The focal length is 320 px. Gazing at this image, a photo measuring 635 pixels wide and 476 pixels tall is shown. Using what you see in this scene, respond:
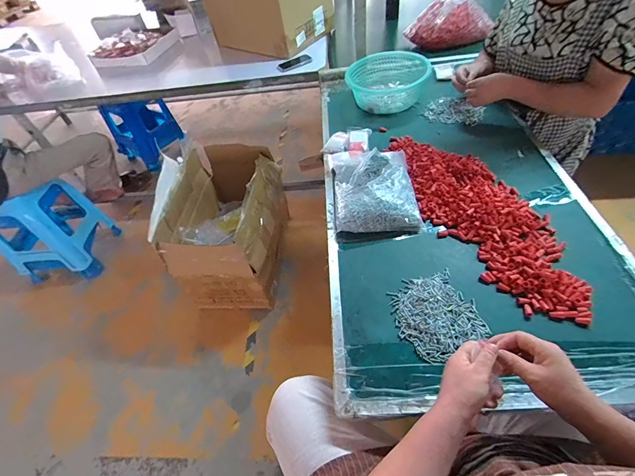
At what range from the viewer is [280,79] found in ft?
4.460

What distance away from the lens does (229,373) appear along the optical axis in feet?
4.434

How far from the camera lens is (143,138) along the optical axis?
2.260m

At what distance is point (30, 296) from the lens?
169.5cm

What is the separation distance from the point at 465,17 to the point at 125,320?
225.6cm

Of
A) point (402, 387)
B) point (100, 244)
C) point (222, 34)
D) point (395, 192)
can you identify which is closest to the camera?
point (402, 387)

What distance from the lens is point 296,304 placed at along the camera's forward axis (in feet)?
4.753

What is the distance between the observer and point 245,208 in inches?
50.25

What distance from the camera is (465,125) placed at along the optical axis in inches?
39.29

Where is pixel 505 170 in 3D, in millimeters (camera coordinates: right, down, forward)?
(537, -194, 921)

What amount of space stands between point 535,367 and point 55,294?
214.6 centimetres

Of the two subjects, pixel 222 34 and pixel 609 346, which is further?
pixel 222 34

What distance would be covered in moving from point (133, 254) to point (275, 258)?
3.544 ft

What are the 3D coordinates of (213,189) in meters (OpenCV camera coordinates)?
(-0.561, -0.263, 1.729)

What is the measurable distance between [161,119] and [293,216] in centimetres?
128.7

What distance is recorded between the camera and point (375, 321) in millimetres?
635

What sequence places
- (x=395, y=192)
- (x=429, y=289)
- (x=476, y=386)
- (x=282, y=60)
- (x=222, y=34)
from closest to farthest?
(x=476, y=386)
(x=429, y=289)
(x=395, y=192)
(x=282, y=60)
(x=222, y=34)

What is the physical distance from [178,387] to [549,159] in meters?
1.514

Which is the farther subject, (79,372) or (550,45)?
(79,372)

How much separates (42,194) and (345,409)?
172.7 cm

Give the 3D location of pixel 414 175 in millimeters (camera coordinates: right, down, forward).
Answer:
(254, -165, 845)

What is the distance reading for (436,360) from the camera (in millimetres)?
570

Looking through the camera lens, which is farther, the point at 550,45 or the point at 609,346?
the point at 550,45
